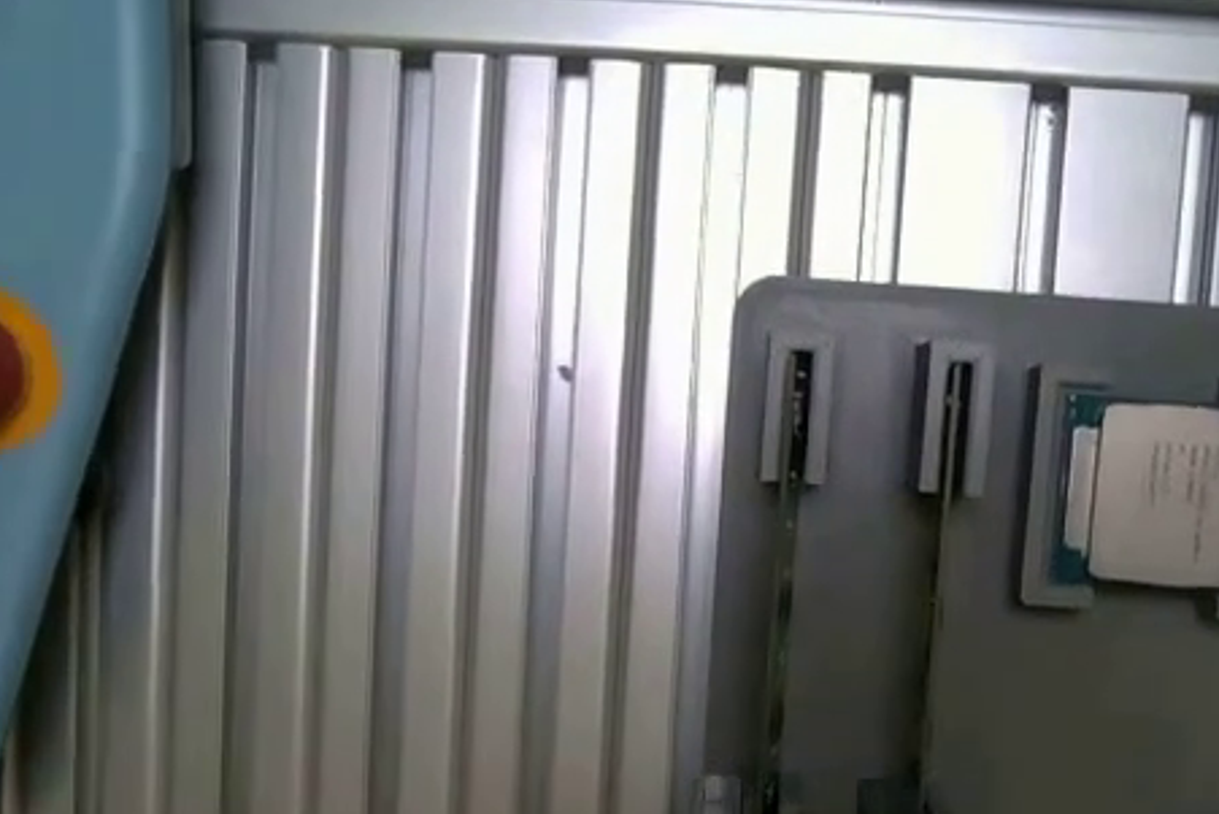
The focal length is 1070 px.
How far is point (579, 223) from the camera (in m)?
0.272
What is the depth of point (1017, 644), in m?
0.266
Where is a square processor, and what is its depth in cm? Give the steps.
Location: (1168, 485)
Edge pixels: (1164, 584), (1177, 406)
Span in the image = sqrt((1177 - 1164)**2 + (584 - 406)**2) = 178 px
Real span ~ 4.2 cm
Depth = focal length * real span / span in the image = 1070 * 4.2 / 178 = 25.2 cm
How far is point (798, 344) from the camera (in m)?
0.239
